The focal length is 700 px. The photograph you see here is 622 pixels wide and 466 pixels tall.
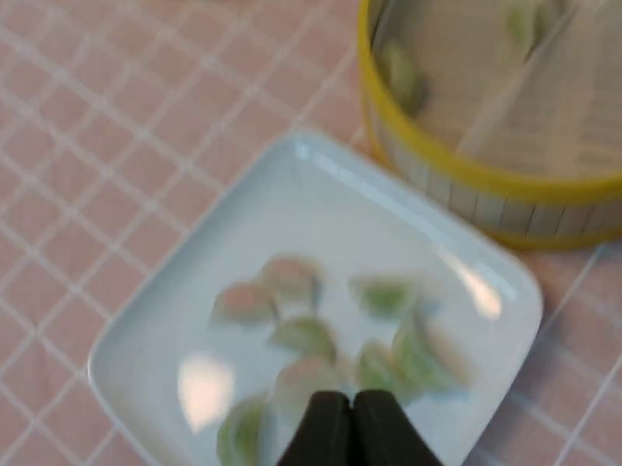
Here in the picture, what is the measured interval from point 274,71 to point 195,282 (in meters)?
0.198

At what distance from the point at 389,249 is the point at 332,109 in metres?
0.139

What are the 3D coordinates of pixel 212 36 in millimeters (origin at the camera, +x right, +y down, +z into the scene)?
(-85, -170, 621)

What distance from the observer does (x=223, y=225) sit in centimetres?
51.9

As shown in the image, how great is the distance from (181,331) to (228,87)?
21.7 cm

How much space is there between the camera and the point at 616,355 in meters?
0.442

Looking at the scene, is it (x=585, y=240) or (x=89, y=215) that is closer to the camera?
(x=585, y=240)

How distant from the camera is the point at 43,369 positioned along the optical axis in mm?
495

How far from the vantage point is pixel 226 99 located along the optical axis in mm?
589

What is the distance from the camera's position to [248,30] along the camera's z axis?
61.7cm

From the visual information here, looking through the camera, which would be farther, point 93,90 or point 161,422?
point 93,90

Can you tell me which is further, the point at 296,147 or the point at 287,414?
the point at 296,147

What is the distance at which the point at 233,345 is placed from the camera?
0.480 m

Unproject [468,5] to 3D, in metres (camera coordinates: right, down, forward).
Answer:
(0.117, -0.169, 0.533)

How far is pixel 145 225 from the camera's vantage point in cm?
54.7

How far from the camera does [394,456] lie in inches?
3.56

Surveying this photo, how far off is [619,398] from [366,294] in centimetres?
16.9

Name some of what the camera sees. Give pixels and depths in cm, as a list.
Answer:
- plate [164, 341]: 48.6 cm
